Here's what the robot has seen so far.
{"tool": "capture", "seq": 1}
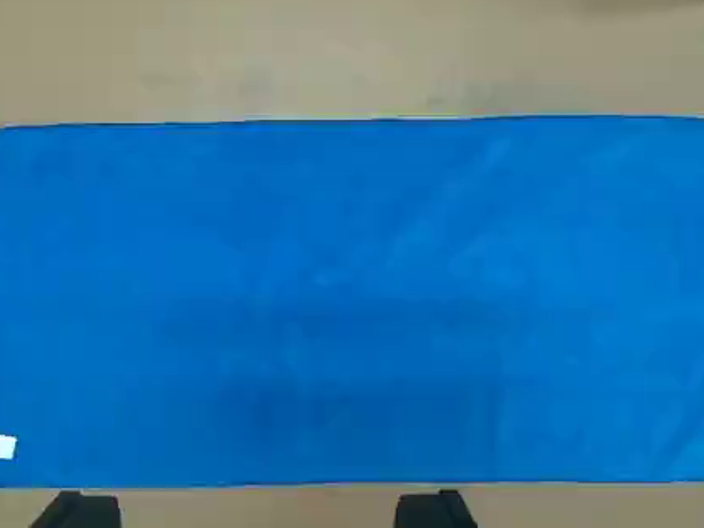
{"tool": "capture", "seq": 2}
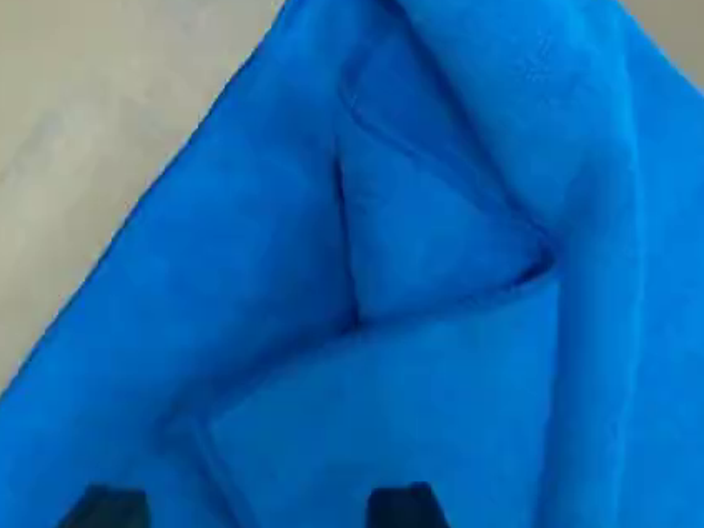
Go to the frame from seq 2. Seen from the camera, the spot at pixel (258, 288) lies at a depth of 21.9 centimetres.
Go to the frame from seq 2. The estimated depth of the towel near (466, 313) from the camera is 23.0 centimetres.
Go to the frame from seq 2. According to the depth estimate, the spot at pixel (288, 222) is 22.0 centimetres from the camera.
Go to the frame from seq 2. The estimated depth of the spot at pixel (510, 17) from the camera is 20.3 centimetres.
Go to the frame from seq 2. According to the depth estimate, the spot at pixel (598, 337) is 22.8 centimetres from the camera.
